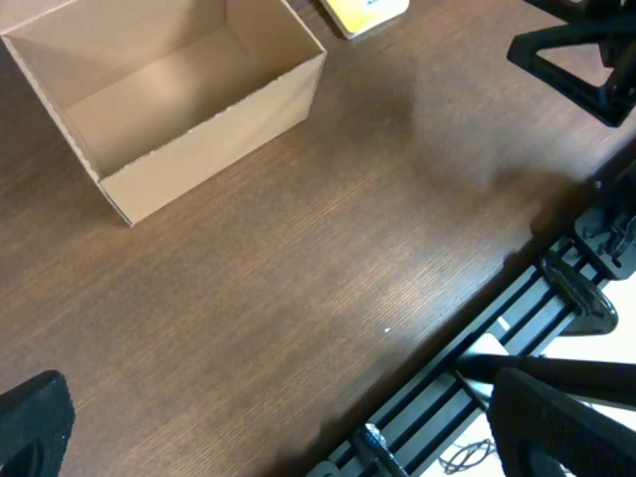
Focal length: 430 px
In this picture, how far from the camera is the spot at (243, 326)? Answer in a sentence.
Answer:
It's about 36.4 centimeters away.
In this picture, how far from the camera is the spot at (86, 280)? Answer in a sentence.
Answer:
It's about 34.7 centimeters away.
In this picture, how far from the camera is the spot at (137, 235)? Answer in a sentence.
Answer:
It's about 36.4 centimeters away.
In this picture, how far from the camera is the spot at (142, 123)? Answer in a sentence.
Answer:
It's about 38.7 centimeters away.
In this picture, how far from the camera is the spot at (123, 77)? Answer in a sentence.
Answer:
It's about 39.4 centimeters away.
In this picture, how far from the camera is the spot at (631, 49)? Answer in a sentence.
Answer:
It's about 24.6 centimeters away.
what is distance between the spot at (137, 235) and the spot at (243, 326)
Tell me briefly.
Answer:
About 12.2 centimeters apart.
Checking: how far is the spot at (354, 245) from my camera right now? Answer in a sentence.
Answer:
The depth is 39.8 centimeters.
